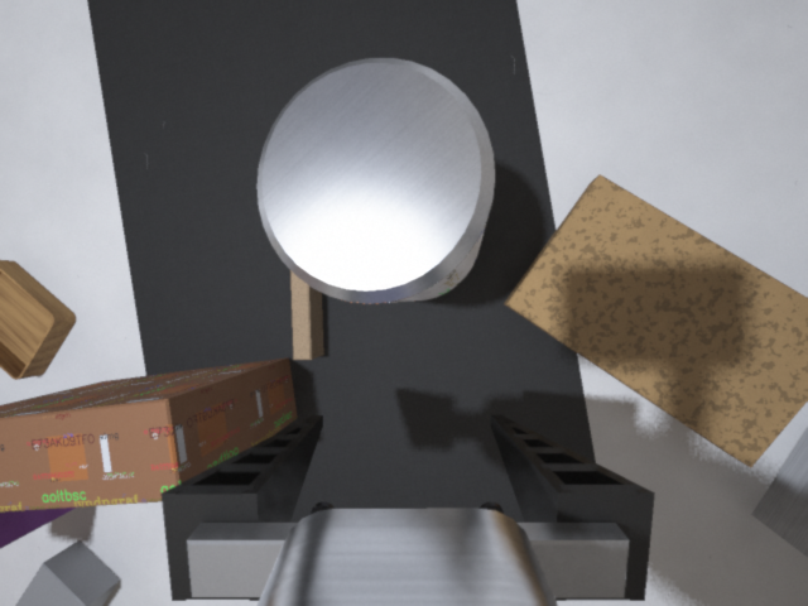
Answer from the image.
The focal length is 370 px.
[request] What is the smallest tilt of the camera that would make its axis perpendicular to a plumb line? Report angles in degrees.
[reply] 81 degrees.
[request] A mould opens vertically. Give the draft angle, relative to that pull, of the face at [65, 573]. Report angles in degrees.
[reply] 1 degree.
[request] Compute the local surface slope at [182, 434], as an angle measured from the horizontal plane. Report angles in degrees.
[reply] 90 degrees.
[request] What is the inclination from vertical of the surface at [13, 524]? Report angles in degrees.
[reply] 0 degrees.
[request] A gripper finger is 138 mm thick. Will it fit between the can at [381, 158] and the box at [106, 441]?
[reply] Nope.
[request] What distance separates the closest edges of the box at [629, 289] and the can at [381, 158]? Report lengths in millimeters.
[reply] 26 mm.
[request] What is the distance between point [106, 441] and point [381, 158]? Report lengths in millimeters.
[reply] 146 mm.
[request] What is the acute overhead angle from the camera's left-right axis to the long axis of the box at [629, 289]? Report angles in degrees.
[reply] 34 degrees.
